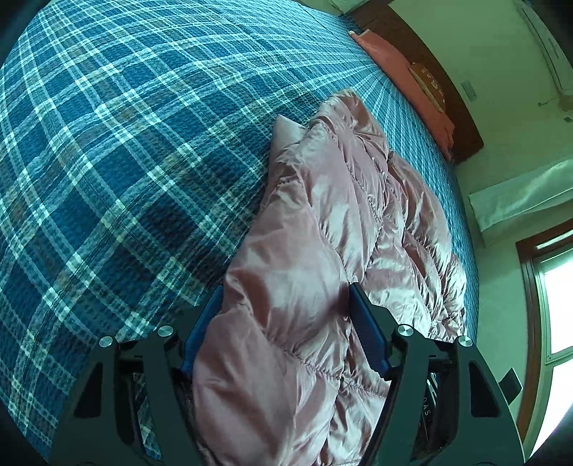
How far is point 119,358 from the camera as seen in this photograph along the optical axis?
5.5 centimetres

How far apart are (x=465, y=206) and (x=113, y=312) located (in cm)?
166.1

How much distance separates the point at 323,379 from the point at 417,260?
0.540 ft

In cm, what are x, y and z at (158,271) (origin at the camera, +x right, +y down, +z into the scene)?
(-6.3, 1.9, 9.6)

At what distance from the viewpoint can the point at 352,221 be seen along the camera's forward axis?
131 mm

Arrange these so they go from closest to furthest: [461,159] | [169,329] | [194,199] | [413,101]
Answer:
[169,329] < [194,199] < [413,101] < [461,159]

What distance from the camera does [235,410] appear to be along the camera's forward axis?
0.063 m

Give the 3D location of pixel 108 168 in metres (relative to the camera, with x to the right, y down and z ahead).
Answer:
(-0.096, -0.035, 0.087)

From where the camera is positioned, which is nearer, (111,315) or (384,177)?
(111,315)

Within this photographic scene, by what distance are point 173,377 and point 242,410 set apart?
32 millimetres

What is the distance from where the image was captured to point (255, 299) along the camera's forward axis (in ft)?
0.287

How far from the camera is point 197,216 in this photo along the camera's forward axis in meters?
0.115

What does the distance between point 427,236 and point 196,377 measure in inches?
9.94

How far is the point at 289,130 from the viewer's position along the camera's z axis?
14.9 centimetres

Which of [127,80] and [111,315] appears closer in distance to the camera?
[111,315]

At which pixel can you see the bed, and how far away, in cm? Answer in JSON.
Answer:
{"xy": [118, 151], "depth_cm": 9.1}

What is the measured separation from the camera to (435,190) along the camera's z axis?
1.697 feet

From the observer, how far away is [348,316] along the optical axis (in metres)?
0.113
